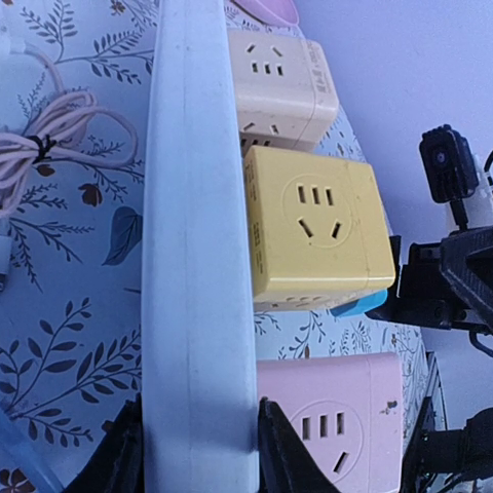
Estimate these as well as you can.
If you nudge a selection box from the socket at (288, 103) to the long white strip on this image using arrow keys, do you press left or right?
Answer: left
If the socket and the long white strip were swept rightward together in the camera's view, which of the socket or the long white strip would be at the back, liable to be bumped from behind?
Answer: the long white strip
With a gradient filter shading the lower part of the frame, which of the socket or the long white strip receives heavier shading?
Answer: the long white strip
